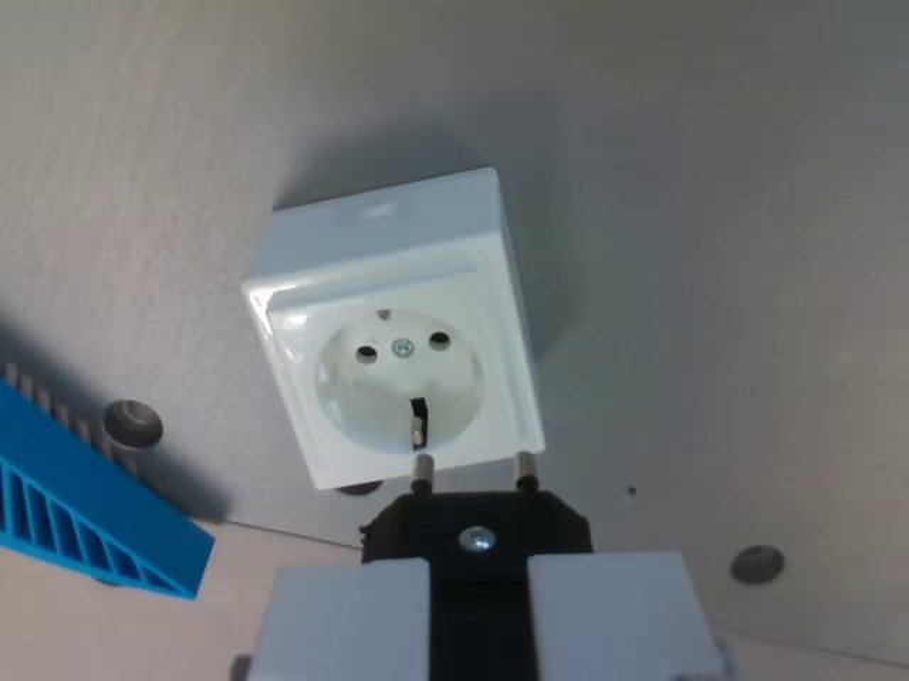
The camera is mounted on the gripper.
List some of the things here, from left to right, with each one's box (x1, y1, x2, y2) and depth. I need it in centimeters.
blue plastic part: [0, 382, 214, 599]; 24.1 cm
white power socket: [243, 169, 544, 488]; 21.1 cm

